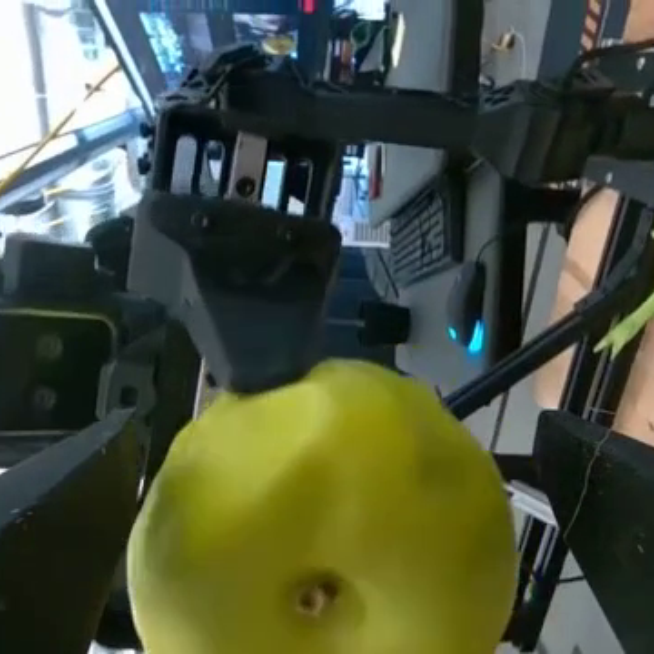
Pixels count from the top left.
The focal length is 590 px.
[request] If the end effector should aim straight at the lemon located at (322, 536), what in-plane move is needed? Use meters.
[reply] Left 0.006 m and down 0.006 m.
